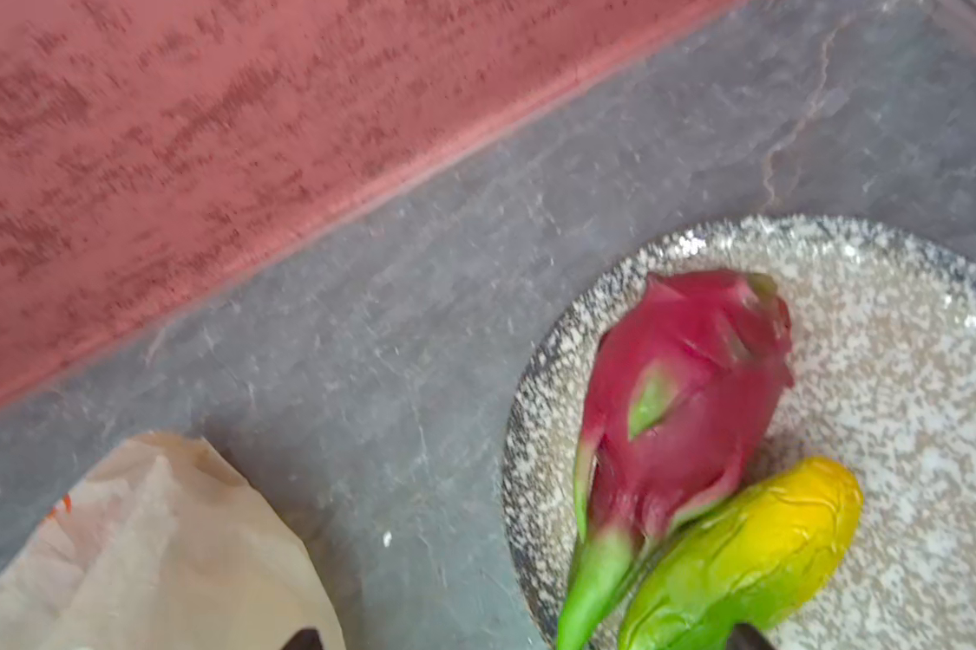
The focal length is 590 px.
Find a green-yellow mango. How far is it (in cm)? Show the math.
Position in the image: (736, 575)
Edge pixels: (618, 646), (863, 493)
Size in pixels = √((863 − 618)² + (646 − 493)²) = 289 px
Physical size ≈ 11.9 cm
Distance = focal length × physical size ÷ size in pixels = 590 × 11.9 ÷ 289 = 24.3 cm
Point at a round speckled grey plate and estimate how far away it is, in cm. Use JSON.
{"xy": [953, 457], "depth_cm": 26.8}
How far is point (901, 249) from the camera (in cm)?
30.7
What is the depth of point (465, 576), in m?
0.341
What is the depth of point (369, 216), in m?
0.525
